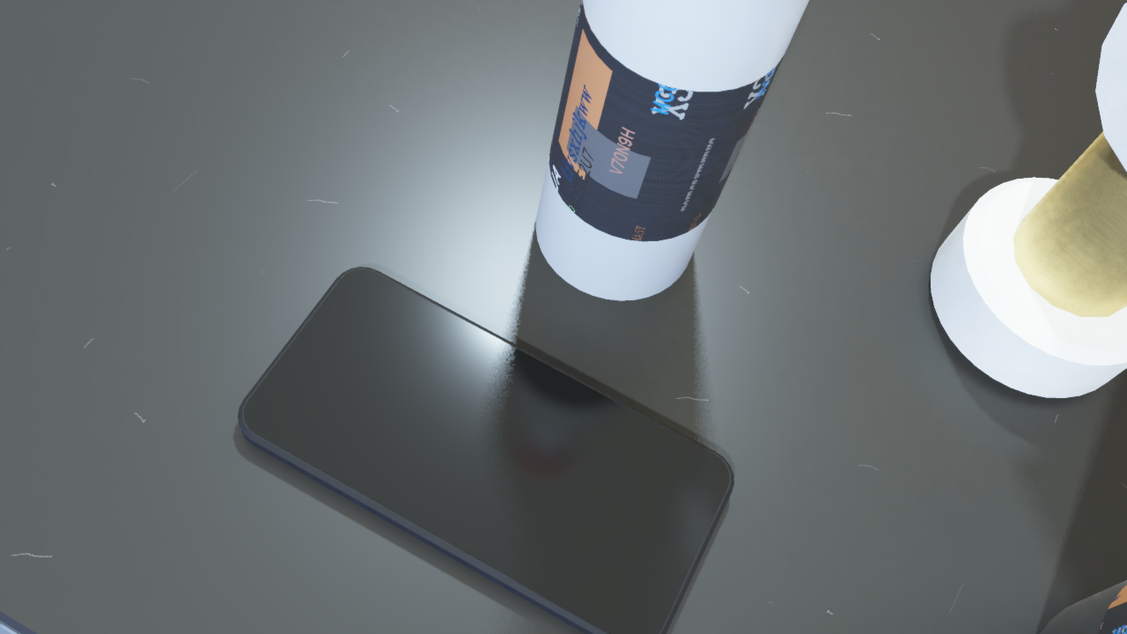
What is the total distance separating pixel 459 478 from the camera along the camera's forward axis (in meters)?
0.339

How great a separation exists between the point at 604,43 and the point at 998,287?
173 mm

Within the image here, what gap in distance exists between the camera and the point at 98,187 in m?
0.381

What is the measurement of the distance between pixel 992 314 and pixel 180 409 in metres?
0.275

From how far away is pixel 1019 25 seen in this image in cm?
48.7

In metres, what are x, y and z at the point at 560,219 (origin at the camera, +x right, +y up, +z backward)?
(-0.001, 0.033, -0.366)

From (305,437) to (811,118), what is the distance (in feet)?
0.797

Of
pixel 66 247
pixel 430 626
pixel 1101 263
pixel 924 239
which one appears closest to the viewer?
pixel 430 626

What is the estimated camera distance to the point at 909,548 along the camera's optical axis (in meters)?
0.358

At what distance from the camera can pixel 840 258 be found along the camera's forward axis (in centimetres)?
41.1

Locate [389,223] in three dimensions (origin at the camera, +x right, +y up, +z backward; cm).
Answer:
(-6.3, 3.4, -39.0)

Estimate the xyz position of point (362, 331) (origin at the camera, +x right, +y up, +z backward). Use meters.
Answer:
(-0.067, -0.005, -0.359)

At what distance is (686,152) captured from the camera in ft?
1.024

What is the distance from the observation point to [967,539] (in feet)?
1.188

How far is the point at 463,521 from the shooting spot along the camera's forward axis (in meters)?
0.333

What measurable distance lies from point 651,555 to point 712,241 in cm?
12.8

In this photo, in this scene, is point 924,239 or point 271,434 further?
point 924,239

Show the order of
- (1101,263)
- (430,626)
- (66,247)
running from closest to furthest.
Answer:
(430,626)
(1101,263)
(66,247)

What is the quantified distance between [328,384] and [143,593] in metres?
0.083

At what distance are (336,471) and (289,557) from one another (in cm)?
2.9

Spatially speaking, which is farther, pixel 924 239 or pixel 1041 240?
pixel 924 239

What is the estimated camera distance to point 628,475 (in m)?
0.347

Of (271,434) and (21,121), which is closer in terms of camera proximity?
(271,434)
